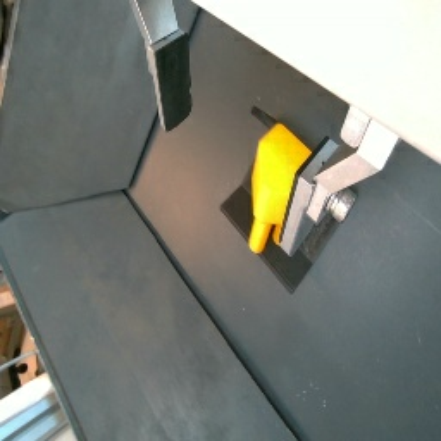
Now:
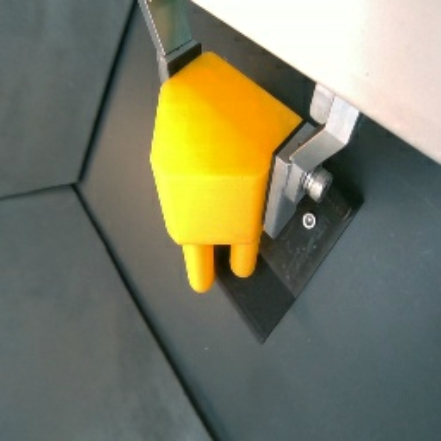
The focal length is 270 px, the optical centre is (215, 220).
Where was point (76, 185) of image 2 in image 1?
[126, 190]
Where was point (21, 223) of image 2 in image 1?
[84, 221]
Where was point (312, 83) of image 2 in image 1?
[322, 118]
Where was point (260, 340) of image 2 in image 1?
[290, 291]
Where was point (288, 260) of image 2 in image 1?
[307, 238]
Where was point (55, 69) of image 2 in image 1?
[119, 100]
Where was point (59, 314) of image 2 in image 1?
[124, 291]
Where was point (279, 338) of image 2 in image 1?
[300, 293]
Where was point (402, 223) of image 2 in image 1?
[381, 209]
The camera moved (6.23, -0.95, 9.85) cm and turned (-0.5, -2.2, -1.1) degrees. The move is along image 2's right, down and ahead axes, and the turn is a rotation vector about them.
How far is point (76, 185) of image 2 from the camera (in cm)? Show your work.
In image 1: (126, 190)
Lens distortion: small, but non-square pixels can throw off triangulation
Depth ≈ 39.3 cm
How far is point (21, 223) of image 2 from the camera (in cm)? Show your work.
In image 1: (84, 221)
Lens distortion: small
Without the rotation = (84, 221) rotated by (0.5, 2.2, 1.1) degrees = (97, 216)
Parallax in x = 97 − 21 = 76 px
Pixels from centre = 97 − 215 = -118 px
Depth = (focal length × move right − pixels from centre × move ahead) ÷ parallax = (270 × 6.23 − (-118) × 9.85) ÷ 76 = (1682.1 − (-1162.3)) ÷ 76 = 2844.4 ÷ 76 = 37.4 cm
